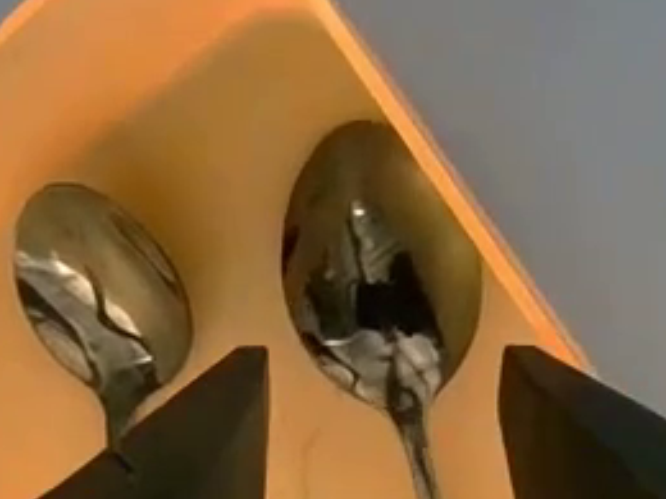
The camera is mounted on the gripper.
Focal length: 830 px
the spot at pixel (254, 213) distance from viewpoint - 172 millimetres.
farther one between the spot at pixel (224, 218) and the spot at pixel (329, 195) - The spot at pixel (224, 218).
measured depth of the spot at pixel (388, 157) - 147 millimetres.
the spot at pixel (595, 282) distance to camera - 166 millimetres.
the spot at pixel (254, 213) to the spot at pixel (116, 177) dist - 31 millimetres.
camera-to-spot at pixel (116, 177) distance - 178 millimetres.
